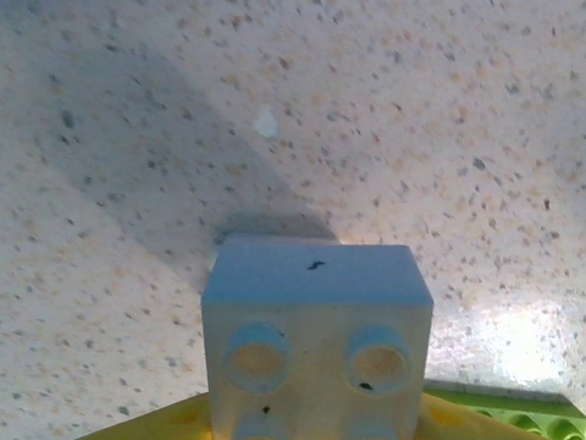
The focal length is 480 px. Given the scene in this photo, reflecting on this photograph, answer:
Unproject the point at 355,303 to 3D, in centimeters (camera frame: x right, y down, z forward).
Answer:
(0.9, 1.2, 7.0)

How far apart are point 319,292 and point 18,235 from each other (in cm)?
13.2

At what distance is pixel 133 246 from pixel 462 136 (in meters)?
0.117

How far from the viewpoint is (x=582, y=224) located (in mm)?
166

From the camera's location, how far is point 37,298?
166 millimetres

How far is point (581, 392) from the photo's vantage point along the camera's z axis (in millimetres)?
178

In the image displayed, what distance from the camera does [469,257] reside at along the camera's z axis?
0.548 ft

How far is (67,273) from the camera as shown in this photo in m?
0.165

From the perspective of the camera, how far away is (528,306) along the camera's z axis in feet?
0.561

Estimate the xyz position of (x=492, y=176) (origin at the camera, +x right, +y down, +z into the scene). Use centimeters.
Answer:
(6.9, -1.5, 16.2)

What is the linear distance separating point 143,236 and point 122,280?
18 millimetres

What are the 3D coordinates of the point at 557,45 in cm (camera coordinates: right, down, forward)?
(8.6, -5.7, 15.5)

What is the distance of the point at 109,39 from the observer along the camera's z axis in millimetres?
152

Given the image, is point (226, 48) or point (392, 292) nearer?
point (392, 292)

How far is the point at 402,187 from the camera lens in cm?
16.2

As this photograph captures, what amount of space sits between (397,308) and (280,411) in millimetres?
26

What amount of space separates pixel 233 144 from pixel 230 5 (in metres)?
0.042

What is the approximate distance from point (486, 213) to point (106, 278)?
5.28 inches

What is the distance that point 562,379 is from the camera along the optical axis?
0.177 metres

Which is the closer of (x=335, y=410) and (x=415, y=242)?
(x=335, y=410)
